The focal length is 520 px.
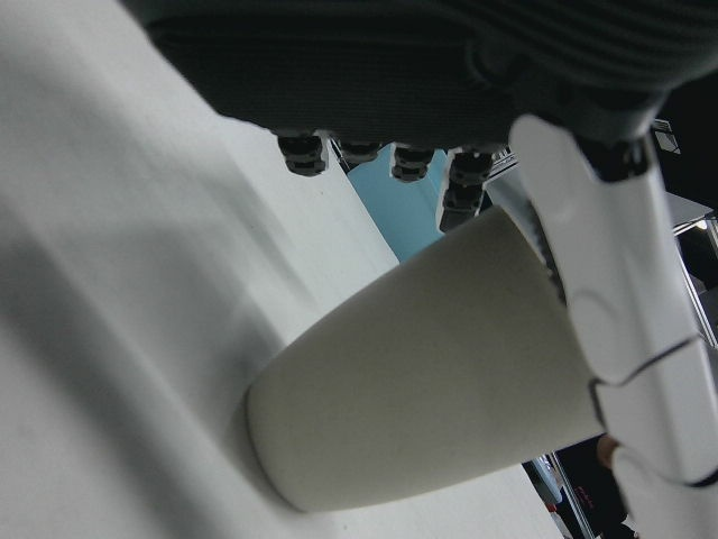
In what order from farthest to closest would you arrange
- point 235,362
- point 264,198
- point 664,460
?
point 264,198 → point 235,362 → point 664,460

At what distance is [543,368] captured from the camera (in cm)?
13.2

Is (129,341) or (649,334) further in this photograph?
(129,341)

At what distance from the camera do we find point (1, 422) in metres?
0.10

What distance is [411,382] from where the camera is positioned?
14.2 cm

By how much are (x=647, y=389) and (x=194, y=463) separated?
0.12 metres

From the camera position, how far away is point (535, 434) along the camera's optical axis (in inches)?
5.42

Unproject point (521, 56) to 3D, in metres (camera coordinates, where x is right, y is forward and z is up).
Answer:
(0.022, 0.072, 0.029)

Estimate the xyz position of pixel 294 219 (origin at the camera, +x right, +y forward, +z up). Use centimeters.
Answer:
(-4.4, 34.1, 3.2)

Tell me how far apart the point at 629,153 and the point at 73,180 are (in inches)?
5.93

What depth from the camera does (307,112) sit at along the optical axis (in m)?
0.09

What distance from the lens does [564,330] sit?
13.0 cm

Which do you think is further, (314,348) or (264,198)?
(264,198)

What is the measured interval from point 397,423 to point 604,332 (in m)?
0.08

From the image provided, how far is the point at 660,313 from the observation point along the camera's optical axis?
0.08 meters

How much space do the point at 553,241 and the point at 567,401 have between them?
67 mm

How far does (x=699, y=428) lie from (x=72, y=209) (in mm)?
158

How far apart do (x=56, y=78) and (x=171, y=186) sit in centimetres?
5.4

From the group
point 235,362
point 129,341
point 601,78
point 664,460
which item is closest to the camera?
point 601,78

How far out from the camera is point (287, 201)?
0.35m

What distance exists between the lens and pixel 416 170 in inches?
7.37

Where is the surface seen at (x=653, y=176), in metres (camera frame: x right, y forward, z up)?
(0.041, 0.072, 0.013)
